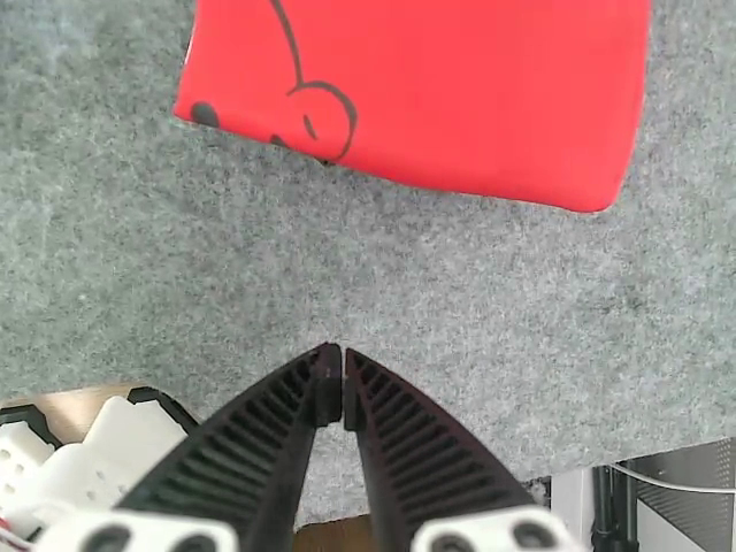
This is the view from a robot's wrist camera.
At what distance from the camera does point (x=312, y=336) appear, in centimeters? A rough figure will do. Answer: Estimated at 26 cm.
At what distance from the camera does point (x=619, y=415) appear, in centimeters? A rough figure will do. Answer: Estimated at 31 cm.
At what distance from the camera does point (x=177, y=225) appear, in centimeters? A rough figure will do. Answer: Estimated at 23 cm.
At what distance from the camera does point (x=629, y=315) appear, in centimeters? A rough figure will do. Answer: Estimated at 30 cm.
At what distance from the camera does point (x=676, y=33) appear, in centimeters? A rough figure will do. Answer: Estimated at 27 cm.
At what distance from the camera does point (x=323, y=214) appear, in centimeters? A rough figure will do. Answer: Estimated at 24 cm.
